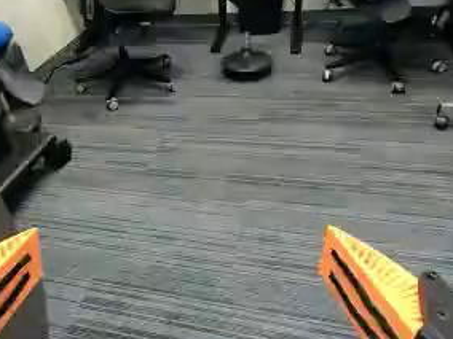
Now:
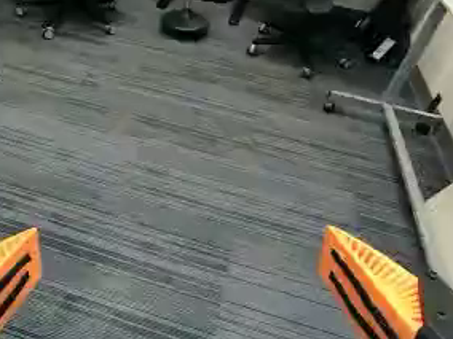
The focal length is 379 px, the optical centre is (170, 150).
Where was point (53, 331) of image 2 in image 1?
out of view
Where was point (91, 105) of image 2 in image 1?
[174, 173]
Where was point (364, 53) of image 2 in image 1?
out of view
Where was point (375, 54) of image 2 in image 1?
out of view
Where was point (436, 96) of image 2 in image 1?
out of view
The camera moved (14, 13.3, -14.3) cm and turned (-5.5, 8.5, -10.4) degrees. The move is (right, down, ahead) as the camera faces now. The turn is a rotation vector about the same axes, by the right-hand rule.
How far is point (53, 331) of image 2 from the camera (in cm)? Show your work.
Match in image 1: out of view, so can't triangulate
Estimated depth ~ 101.1 cm
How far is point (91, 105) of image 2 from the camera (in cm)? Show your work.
Match in image 1: (174, 173)
Lens distortion: small
Corrected for the turn = (174, 173) rotated by (5.5, -8.5, 10.4) degrees = (117, 132)
Parallax in y = 132 - 105 = 27 px
Pixels from centre = 132 - 150 = -18 px
Depth = (focal length * move down - pixels from centre * move ahead) / parallax = (379 * 13.3 - (-18) * (-14.3)) / 27 = (5040.7 - 257.4) / 27 = 4783.3 / 27 = 177.2 cm
